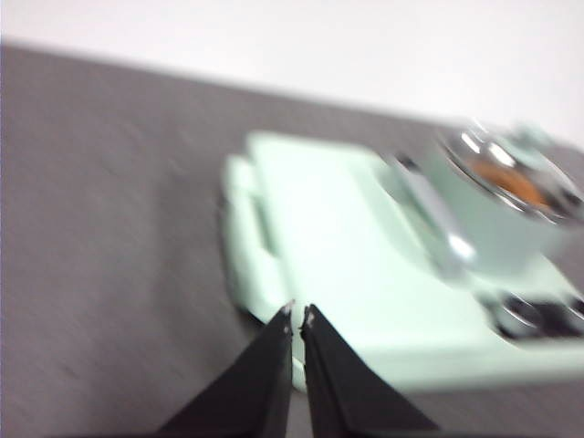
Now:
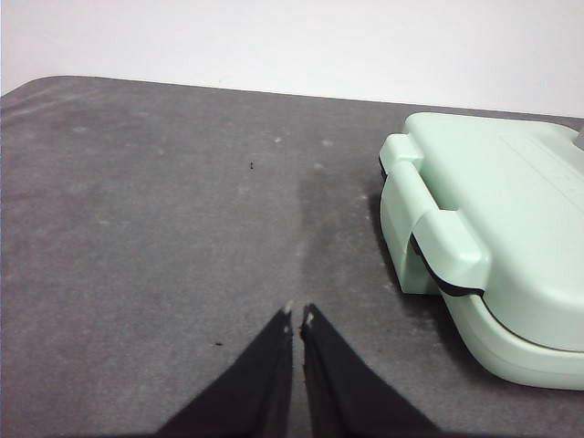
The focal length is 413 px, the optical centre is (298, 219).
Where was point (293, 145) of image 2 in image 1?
[151, 139]
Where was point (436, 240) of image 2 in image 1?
[252, 280]
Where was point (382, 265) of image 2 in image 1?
[222, 276]
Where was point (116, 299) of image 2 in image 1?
out of view
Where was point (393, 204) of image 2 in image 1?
[231, 231]
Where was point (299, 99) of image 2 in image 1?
[162, 76]
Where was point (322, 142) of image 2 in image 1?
[182, 136]
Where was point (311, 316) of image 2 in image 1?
on the gripper
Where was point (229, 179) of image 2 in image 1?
[81, 182]
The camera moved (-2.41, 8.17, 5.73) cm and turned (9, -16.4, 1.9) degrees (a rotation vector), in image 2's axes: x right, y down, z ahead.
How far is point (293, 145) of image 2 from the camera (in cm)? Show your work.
In image 1: (151, 139)
Lens distortion: small
With the camera's turn undone = (151, 139) rotated by (-9, 16.4, -1.9) degrees = (275, 211)
Parallax in y = 211 - 145 = 66 px
Pixels from centre = 211 - 219 = -8 px
Depth = (focal length · move down - pixels from centre · move ahead) / parallax = (413 · 8.17 - (-8) · 5.73) / 66 = (3374.21 - (-45.84)) / 66 = 3420.05 / 66 = 51.8 cm
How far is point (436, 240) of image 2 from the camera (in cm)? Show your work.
In image 1: (252, 280)
Lens distortion: small
With the camera's turn undone = (252, 280) rotated by (-9, 16.4, -1.9) degrees = (375, 349)
Parallax in y = 349 - 240 = 109 px
Pixels from centre = 349 - 219 = 130 px
Depth = (focal length · move down - pixels from centre · move ahead) / parallax = (413 · 8.17 - 130 · 5.73) / 109 = (3374.21 - 744.9) / 109 = 2629.31 / 109 = 24.1 cm
